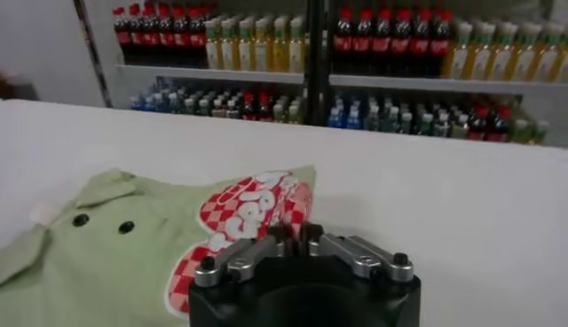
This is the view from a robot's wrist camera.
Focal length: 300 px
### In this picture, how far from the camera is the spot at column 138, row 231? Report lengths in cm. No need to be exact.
31 centimetres

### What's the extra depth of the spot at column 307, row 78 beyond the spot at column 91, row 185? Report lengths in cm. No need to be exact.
74 centimetres

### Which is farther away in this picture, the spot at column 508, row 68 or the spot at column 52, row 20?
the spot at column 52, row 20

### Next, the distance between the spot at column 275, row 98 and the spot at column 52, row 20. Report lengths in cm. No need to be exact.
170 centimetres

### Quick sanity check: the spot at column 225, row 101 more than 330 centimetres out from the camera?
no

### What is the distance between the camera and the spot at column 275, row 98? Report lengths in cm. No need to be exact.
144 centimetres

